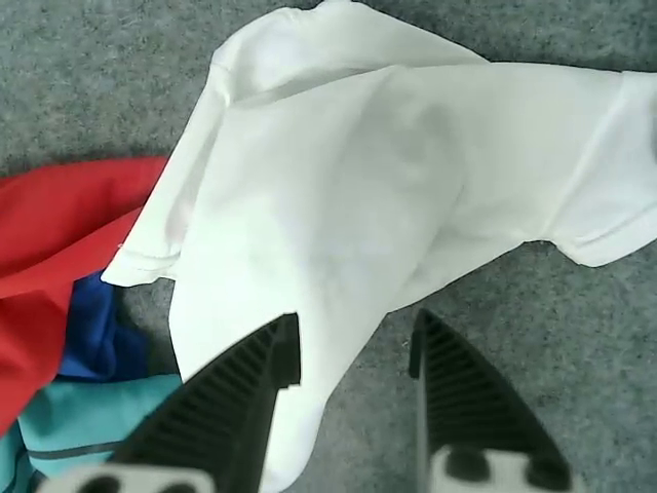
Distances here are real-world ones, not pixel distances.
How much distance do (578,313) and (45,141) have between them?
0.316 meters

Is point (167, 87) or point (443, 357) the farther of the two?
point (167, 87)

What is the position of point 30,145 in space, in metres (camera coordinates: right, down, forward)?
(-0.169, -0.059, 0.265)

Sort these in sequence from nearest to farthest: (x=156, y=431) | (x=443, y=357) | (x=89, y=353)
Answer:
(x=156, y=431) < (x=443, y=357) < (x=89, y=353)

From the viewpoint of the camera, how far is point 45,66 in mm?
263

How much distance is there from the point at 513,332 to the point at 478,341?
0.066ft

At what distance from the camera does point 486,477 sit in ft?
0.240

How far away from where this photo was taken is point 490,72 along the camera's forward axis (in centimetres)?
21.3

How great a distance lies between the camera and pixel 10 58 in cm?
26.4

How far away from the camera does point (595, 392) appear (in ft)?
0.863

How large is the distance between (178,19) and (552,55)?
206 mm

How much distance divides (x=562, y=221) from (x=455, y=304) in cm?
7.1

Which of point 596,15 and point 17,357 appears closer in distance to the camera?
point 17,357

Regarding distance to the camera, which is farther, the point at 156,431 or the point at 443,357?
the point at 443,357

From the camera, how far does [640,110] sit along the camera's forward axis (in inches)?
9.35

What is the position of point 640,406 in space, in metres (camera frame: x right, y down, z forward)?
(0.178, 0.090, 0.263)

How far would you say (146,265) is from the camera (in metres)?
0.239

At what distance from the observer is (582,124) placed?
9.41 inches

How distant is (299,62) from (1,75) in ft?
0.587

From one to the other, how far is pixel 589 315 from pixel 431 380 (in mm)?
203

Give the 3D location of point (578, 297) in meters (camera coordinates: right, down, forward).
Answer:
(0.140, 0.028, 0.259)

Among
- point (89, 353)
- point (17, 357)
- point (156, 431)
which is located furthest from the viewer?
point (89, 353)

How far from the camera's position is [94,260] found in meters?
0.228
